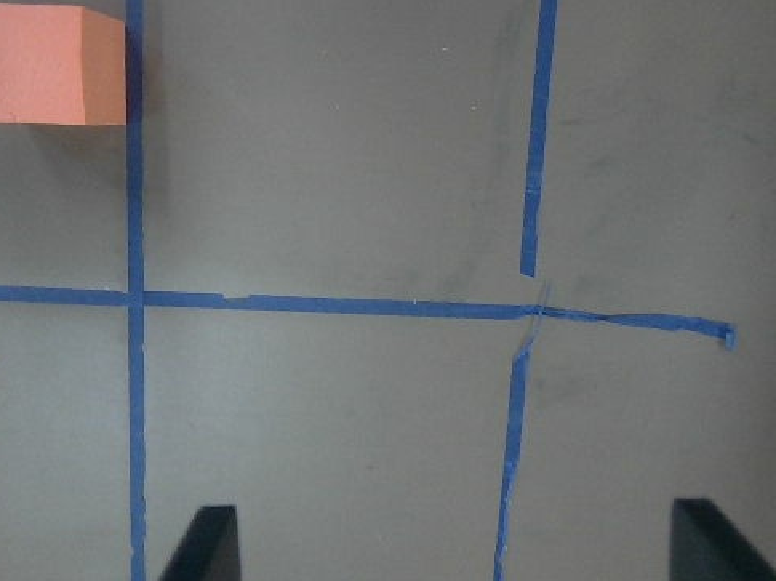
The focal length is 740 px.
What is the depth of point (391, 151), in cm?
45.2
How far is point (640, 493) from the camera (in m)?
0.49
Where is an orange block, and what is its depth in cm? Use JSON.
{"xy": [45, 61], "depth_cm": 38.3}
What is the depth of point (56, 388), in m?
0.48
